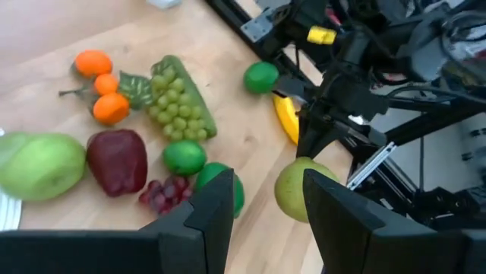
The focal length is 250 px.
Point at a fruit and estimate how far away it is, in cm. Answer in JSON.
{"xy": [42, 158], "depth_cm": 23.6}
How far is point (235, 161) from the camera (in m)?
0.440
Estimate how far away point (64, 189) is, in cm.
26.3
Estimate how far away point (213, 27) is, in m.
0.566
